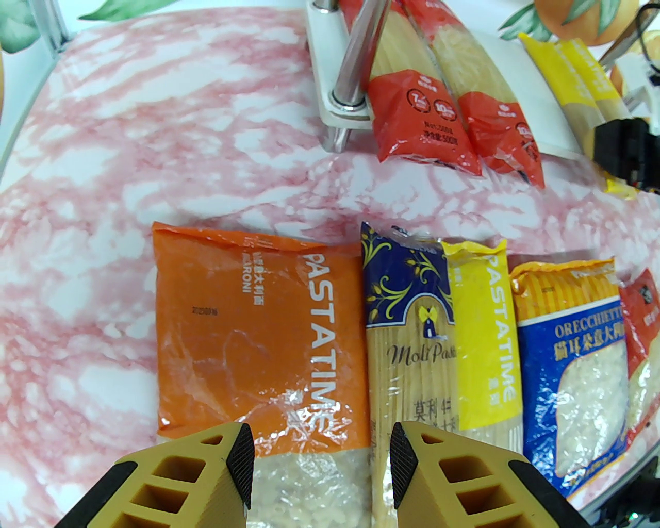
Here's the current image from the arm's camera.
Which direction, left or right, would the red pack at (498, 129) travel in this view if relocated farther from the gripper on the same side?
right
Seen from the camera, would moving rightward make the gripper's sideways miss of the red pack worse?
no
